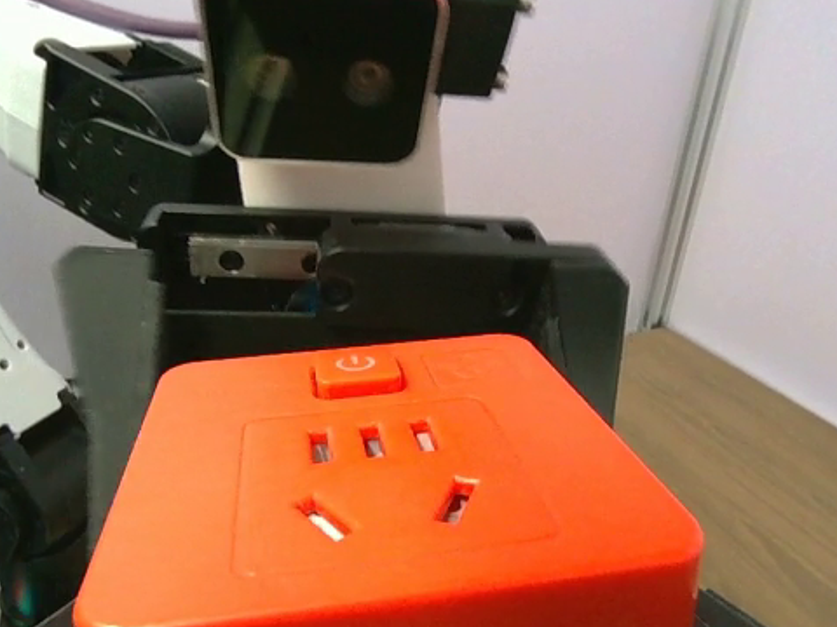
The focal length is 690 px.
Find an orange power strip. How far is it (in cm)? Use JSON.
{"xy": [386, 566], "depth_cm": 6.2}
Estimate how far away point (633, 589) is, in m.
0.062
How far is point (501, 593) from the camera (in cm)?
6.0
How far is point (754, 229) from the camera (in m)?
0.799
